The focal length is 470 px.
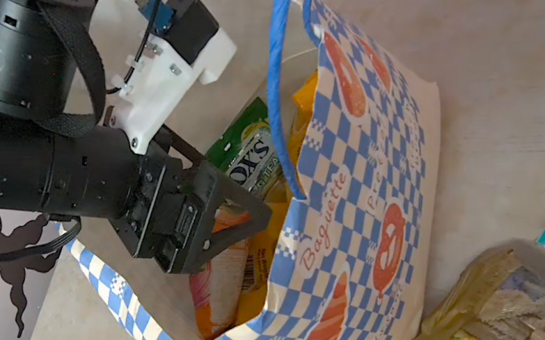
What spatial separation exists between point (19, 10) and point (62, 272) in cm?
62.9

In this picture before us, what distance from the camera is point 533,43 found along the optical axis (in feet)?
1.522

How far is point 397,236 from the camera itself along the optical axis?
0.328 meters

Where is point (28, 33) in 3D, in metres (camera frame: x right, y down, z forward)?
(-0.117, -0.062, 0.207)

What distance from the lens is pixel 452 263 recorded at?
0.425 metres

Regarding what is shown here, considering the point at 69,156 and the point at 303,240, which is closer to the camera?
the point at 303,240

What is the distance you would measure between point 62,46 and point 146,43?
73 millimetres

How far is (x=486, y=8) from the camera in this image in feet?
1.643

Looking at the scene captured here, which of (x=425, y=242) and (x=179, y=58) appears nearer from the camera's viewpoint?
(x=179, y=58)

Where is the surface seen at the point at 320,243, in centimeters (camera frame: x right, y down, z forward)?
(2.1, 3.5, 24.8)

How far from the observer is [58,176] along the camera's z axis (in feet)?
0.833

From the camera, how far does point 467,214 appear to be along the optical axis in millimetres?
436

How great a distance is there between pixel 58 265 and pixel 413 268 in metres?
0.618

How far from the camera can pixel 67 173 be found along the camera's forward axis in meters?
0.257

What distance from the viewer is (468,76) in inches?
19.05

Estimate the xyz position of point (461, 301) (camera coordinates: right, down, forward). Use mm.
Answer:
(129, 89, 374)

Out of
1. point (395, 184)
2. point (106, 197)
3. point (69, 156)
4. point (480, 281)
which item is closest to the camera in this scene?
point (69, 156)

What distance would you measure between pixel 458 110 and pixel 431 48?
7.5 cm

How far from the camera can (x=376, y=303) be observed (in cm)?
31.4

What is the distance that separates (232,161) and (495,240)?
250 millimetres

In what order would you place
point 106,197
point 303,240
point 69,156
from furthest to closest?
1. point 106,197
2. point 69,156
3. point 303,240

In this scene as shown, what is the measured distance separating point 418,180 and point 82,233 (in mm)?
241

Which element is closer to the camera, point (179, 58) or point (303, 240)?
point (303, 240)
